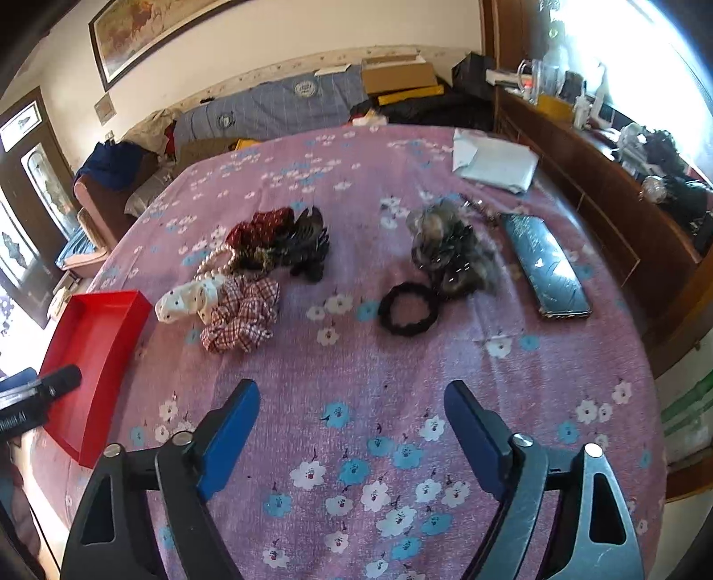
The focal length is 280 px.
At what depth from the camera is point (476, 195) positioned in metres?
0.343

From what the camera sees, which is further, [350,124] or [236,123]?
[236,123]

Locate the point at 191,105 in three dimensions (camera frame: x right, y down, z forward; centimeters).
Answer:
(-122.9, -154.1, 139.0)

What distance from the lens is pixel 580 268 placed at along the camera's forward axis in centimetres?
24.3

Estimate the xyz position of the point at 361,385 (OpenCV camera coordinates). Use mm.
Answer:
(7, 61, 210)

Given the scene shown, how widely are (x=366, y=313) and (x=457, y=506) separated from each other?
18.0cm

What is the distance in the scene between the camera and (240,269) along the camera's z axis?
0.309 meters

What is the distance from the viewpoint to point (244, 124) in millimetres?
1329

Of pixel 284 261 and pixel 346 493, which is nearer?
pixel 346 493

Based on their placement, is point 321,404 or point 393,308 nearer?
point 321,404

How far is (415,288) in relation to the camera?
25.3 centimetres

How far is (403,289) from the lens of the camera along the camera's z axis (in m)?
0.256

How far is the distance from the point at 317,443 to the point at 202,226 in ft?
1.261

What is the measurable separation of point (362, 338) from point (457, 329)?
83 millimetres

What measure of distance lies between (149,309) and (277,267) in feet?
0.629

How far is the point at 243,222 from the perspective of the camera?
0.281 meters

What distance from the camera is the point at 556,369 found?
188 millimetres
